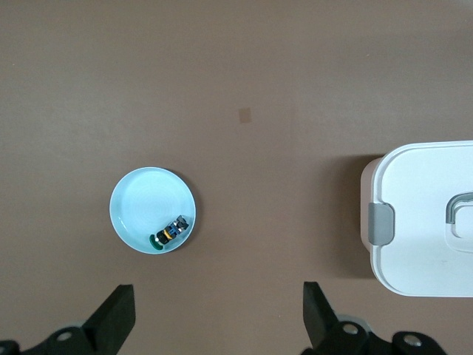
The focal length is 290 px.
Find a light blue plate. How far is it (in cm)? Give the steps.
Pixel: (151, 196)
Edges: (109, 210), (195, 210)
Span in pixels = 195 - 109 = 86 px
True span ~ 18.4 cm
Distance from the camera = focal length * true span / span in pixels = 290 * 18.4 / 86 = 62.0 cm
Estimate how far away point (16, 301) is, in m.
0.660
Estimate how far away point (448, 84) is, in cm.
54.8
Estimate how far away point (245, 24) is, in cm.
56.5
